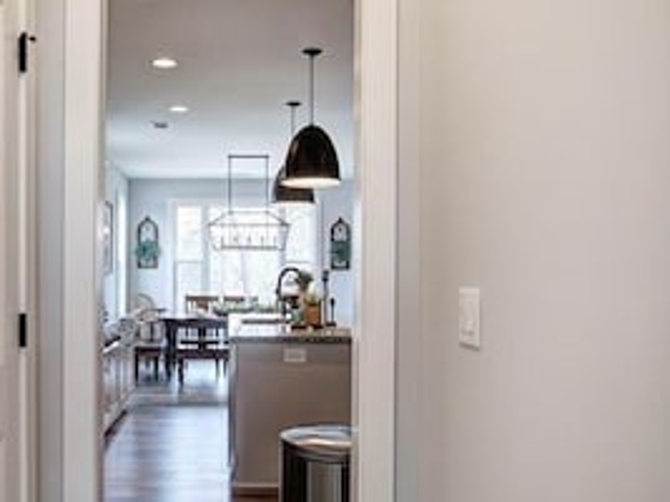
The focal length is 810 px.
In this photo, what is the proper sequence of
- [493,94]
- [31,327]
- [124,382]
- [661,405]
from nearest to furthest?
[661,405]
[493,94]
[31,327]
[124,382]

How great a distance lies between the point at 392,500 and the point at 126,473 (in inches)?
116

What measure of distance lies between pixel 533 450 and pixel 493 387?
231 mm

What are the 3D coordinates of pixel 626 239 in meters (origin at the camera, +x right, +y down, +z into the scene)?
(0.39, -0.01, 1.19)

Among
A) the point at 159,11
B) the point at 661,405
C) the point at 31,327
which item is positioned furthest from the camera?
the point at 159,11

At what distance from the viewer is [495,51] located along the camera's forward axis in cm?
170

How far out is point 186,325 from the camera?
9322 millimetres

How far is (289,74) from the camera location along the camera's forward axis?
19.9 feet

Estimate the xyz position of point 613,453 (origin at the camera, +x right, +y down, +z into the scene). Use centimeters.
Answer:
(38, 29, 121)

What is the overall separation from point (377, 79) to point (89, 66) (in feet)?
2.59

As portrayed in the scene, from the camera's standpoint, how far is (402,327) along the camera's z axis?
2.26 meters

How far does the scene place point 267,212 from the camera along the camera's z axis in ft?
38.6

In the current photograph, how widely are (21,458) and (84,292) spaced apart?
47cm

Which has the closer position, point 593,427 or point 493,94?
point 593,427

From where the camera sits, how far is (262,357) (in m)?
4.63

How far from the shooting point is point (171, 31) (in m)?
4.94

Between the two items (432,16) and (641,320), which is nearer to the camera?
(641,320)

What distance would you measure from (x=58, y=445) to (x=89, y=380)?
0.20m

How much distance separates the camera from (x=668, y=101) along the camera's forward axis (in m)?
1.11

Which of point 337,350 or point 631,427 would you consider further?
point 337,350

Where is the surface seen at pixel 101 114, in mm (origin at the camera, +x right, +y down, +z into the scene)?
(-657, -384, 2211)

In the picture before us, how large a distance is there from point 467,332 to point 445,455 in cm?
36

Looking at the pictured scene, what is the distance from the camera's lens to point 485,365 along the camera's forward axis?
5.67ft
